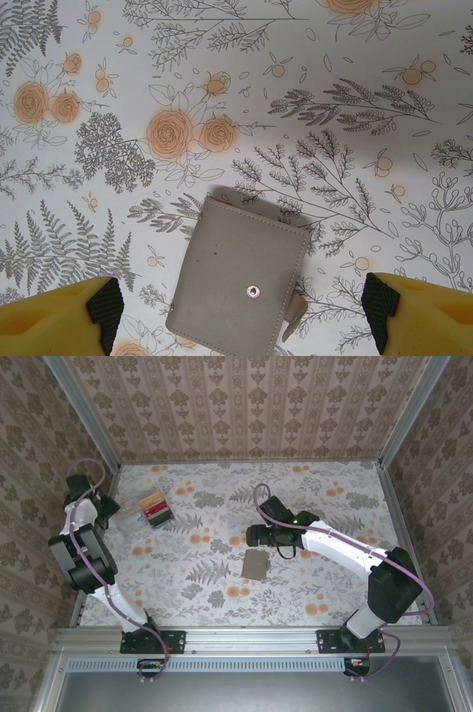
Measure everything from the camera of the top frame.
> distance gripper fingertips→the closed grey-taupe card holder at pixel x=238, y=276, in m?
0.114 m.
